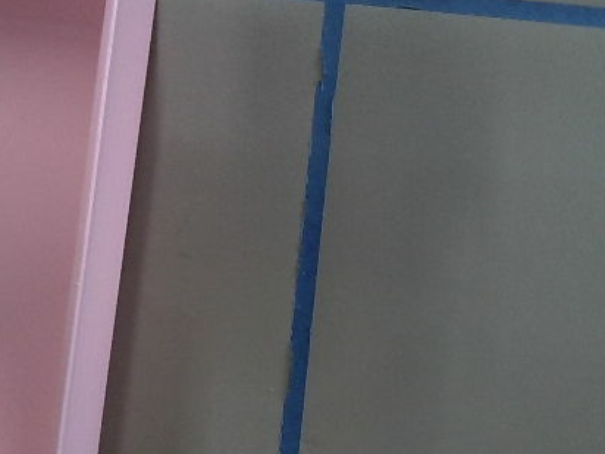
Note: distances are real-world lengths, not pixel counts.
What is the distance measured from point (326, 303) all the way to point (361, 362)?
34mm

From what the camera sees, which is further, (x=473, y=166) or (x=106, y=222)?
(x=473, y=166)

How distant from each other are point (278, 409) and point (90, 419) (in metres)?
0.09

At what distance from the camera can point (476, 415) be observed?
1.131 ft

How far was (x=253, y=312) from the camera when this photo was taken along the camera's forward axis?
34.1 cm

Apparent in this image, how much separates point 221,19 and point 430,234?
15.1 cm

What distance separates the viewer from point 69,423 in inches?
9.80

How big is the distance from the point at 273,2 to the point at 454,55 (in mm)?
95

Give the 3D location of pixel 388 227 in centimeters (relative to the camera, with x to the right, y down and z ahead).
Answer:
(4.3, 0.0, 34.5)

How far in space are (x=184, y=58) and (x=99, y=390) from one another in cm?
16.8

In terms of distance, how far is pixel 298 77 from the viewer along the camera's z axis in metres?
0.34

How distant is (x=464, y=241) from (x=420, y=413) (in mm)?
89

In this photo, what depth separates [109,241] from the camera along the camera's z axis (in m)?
0.29

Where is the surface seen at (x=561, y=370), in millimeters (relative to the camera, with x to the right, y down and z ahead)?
(130, 72, 347)

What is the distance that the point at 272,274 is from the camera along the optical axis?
342 millimetres

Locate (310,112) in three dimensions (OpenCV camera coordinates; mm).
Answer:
(4, -58, 345)

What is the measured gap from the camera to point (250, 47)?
0.34m

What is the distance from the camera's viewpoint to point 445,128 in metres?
0.35

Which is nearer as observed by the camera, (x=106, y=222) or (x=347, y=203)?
(x=106, y=222)

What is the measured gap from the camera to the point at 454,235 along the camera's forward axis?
0.35 meters
